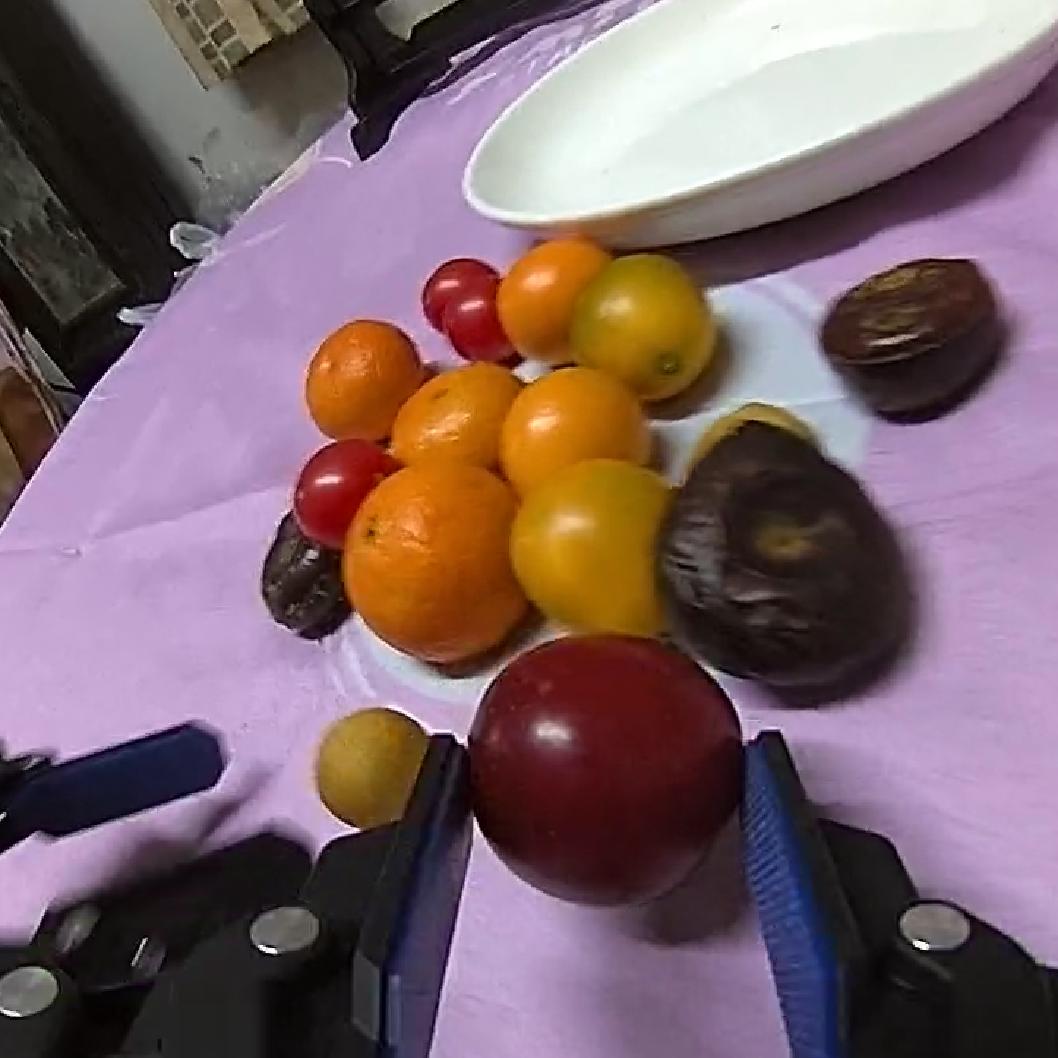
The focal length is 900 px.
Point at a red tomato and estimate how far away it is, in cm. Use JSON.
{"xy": [344, 470], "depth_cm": 21.4}
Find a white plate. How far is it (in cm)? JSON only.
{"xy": [824, 68], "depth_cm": 32.4}
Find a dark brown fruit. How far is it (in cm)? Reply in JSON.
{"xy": [913, 338], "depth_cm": 17.1}
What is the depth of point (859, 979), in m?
0.07
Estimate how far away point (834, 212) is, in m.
0.25
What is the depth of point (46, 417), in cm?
165.3
